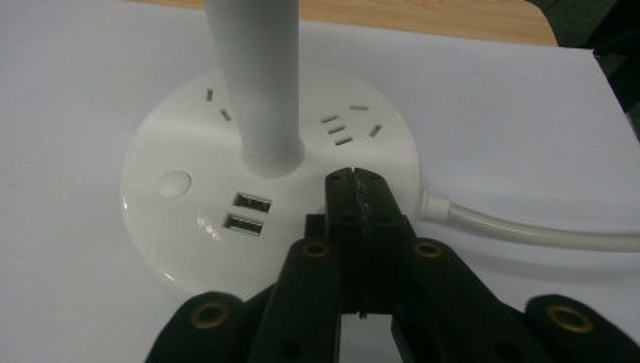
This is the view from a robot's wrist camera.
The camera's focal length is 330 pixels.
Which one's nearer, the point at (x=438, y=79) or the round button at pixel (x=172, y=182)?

round button at pixel (x=172, y=182)

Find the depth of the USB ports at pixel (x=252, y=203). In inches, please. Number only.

4.7

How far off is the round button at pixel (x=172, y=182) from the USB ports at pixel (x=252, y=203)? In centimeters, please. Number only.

3.2

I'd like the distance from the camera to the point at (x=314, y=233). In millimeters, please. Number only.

87

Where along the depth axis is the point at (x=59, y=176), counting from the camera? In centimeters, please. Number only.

15.6

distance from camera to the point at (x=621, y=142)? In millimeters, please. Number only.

183

